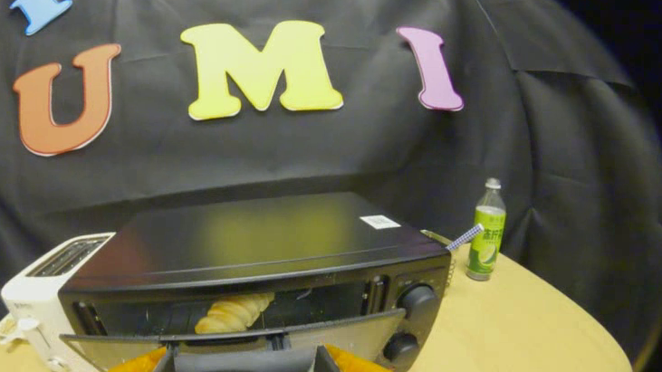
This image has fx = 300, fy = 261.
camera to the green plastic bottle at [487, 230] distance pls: about 48.1 cm
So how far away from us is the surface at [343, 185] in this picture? about 67.5 cm
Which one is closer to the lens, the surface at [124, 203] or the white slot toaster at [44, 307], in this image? the white slot toaster at [44, 307]
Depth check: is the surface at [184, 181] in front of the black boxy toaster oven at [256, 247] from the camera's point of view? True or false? false
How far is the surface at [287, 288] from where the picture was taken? about 18.5 cm
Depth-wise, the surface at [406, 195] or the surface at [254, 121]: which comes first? the surface at [254, 121]
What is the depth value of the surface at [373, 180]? about 70.0 cm
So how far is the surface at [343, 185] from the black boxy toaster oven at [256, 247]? about 45.6 cm
